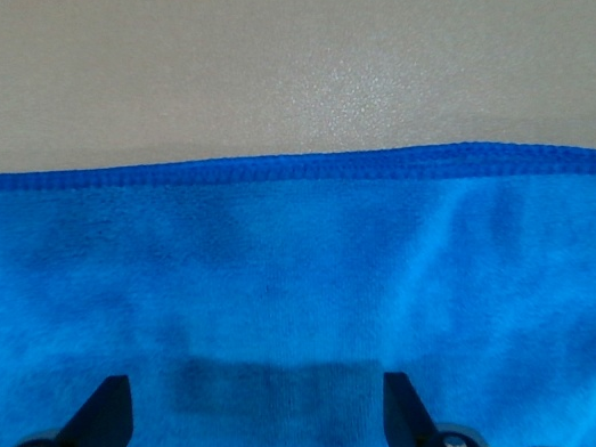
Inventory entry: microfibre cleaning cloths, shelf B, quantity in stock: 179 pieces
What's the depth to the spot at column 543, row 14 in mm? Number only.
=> 150
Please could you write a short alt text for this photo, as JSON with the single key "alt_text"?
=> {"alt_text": "A blue cloth with a darker blue stitched edge on a plain beige surface, with two black gripper fingertips at the bottom"}
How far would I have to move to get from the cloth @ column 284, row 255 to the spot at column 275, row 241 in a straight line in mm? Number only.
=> 6
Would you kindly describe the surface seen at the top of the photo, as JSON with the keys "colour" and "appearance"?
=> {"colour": "beige-grey", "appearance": "plain, with a slightly shiny, speckled patch"}
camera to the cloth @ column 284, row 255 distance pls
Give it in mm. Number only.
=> 152
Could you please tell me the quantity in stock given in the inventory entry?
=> The quantity in stock is 179 pieces.
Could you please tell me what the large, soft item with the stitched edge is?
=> A blue towel or cloth
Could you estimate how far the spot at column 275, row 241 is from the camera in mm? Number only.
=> 151
